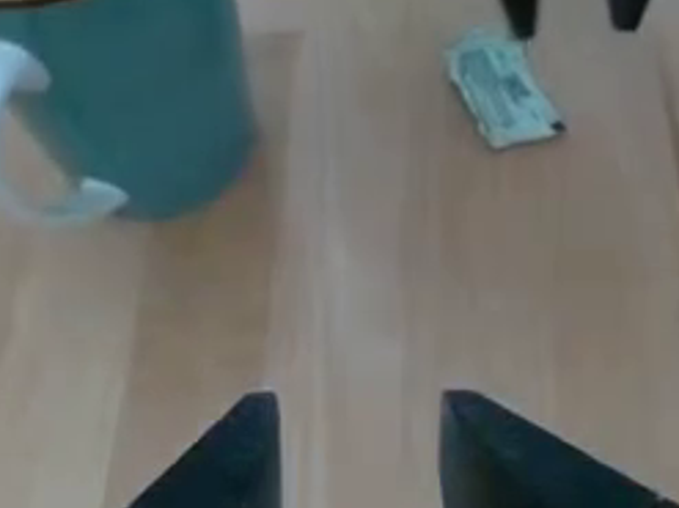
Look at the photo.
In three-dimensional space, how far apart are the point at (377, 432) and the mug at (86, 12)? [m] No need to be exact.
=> Approx. 0.15 m
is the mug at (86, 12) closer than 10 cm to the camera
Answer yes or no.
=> No
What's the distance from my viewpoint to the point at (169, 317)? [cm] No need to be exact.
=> Approx. 31 cm
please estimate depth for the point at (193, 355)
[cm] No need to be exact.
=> Approx. 30 cm
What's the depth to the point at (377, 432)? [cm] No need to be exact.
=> Approx. 28 cm
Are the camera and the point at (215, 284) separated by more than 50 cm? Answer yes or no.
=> No
